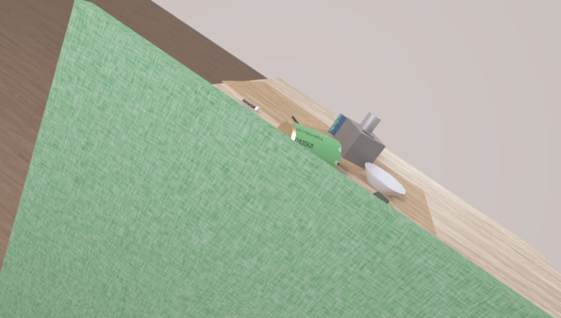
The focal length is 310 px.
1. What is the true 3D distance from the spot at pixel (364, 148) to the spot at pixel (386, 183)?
4.0 inches
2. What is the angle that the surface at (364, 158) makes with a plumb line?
0 degrees
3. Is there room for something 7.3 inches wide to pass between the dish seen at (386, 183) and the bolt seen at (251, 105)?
yes
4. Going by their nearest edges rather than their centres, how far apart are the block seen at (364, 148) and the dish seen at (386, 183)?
0.5 inches
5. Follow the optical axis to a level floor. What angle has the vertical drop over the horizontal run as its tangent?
22 degrees
